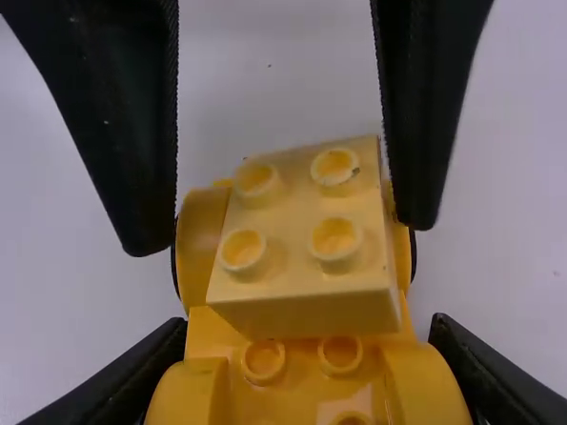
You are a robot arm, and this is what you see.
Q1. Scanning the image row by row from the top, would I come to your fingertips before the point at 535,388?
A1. yes

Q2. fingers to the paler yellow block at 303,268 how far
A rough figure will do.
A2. 4 cm

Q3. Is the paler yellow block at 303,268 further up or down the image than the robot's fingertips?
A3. up

